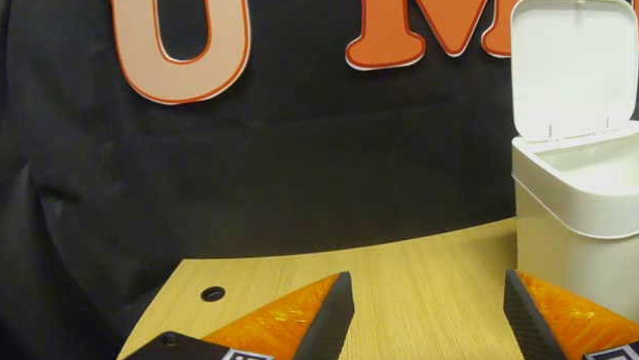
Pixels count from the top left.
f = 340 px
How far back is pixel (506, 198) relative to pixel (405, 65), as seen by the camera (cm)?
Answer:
about 13 centimeters
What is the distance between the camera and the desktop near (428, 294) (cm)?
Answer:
about 49 centimeters
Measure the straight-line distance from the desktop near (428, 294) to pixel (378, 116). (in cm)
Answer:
about 33 centimeters
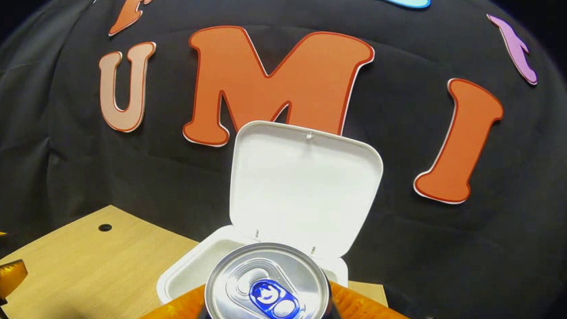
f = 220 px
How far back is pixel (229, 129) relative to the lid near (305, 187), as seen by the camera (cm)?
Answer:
about 14 centimeters
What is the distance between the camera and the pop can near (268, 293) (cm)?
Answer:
about 9 centimeters
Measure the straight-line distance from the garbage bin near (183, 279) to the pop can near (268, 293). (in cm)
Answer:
about 18 centimeters
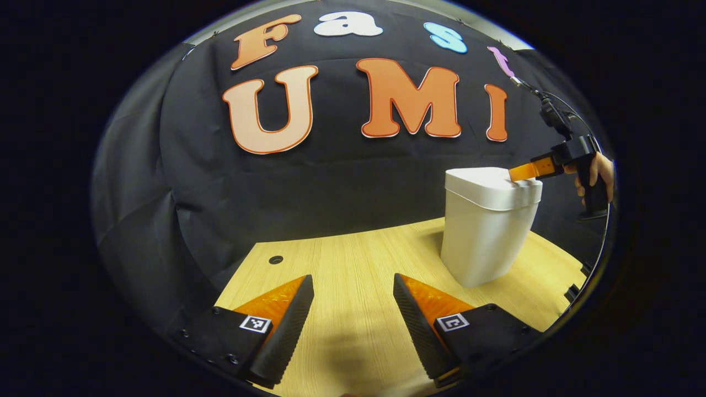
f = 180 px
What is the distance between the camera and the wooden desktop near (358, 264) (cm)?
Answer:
about 49 centimeters
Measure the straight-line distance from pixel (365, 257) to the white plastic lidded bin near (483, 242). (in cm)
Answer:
about 35 centimeters
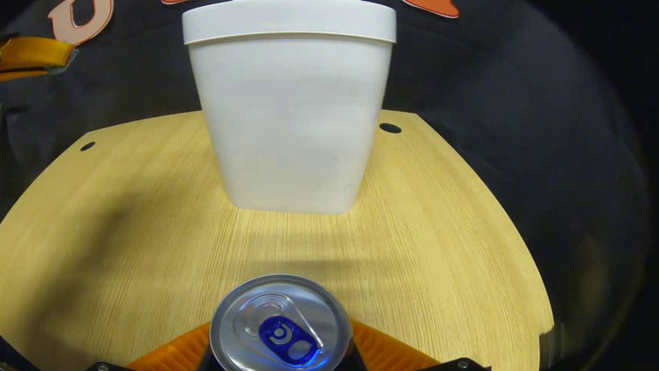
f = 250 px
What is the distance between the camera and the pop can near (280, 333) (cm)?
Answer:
about 9 centimeters
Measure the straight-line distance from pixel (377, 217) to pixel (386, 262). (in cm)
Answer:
about 8 centimeters
